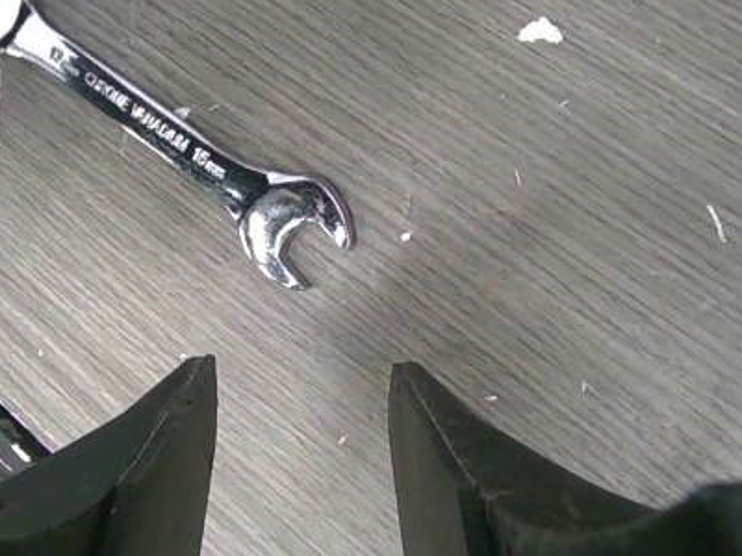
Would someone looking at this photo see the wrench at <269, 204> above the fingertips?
Yes
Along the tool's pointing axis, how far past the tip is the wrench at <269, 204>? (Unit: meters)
Roughly 0.072 m
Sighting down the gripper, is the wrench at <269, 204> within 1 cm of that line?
No
